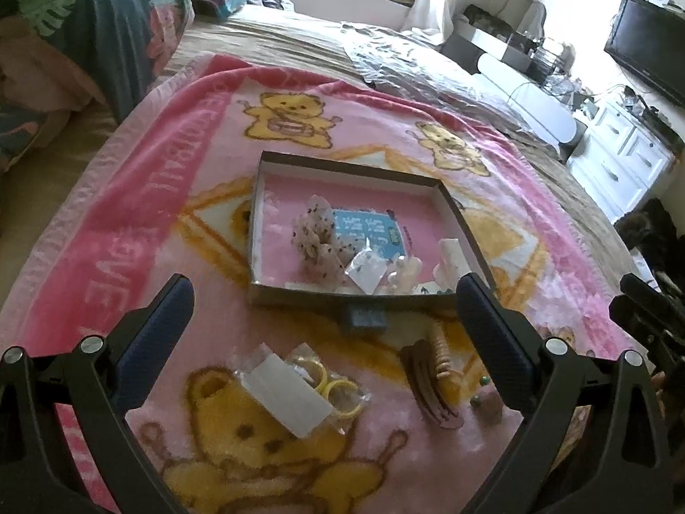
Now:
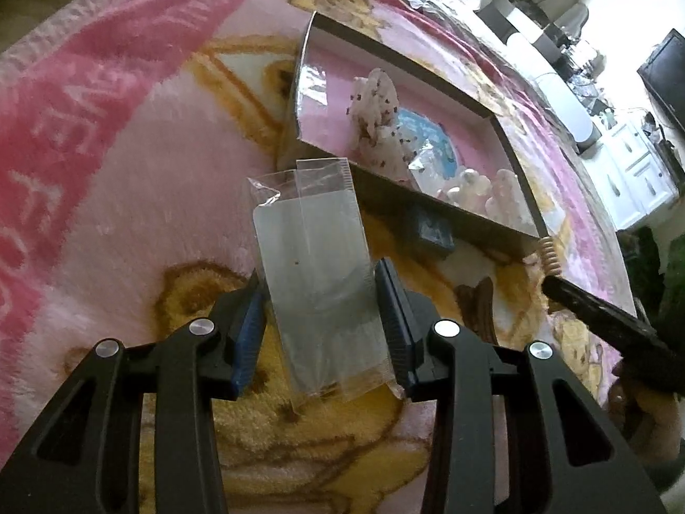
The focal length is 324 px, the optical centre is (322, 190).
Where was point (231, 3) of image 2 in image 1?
[198, 153]
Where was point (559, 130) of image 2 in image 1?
[534, 148]
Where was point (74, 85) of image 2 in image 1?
[102, 260]
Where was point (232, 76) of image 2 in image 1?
[208, 229]
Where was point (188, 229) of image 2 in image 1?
[198, 349]
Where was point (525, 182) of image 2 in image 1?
[472, 239]
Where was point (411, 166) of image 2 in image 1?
[347, 271]
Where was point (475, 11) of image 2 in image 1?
[440, 46]
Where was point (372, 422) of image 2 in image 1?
[329, 449]
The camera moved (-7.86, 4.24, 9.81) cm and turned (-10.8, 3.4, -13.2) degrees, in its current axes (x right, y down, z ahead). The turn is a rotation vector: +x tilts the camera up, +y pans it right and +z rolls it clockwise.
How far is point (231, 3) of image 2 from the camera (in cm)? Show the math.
In image 1: (198, 153)
Lens distortion: too large to triangulate
Depth by eye ~ 33.7 cm
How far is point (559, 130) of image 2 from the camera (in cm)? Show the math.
In image 1: (534, 148)
Lens distortion: too large to triangulate
Depth by eye ~ 87.4 cm
